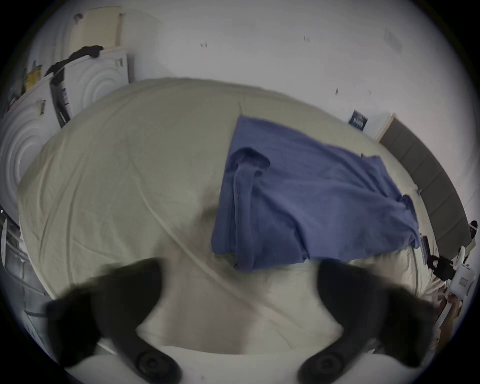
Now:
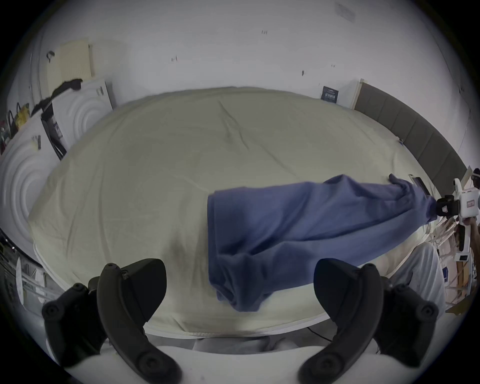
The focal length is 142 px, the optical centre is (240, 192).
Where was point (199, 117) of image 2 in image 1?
[209, 117]
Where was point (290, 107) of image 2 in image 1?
[319, 129]
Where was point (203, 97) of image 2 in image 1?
[223, 92]
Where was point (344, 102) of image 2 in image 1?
[371, 133]
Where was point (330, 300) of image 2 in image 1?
on the gripper
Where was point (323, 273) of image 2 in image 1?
on the gripper
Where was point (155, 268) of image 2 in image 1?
on the gripper
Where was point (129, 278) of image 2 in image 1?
on the gripper
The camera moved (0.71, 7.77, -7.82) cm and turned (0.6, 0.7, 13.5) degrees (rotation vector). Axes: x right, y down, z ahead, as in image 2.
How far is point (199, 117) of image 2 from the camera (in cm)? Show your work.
In image 1: (209, 117)
Lens distortion: too large to triangulate
Depth by eye ≈ 39.4 cm
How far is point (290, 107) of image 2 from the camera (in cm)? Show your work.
In image 1: (319, 129)
Lens distortion: too large to triangulate
Depth by eye ≈ 51.0 cm
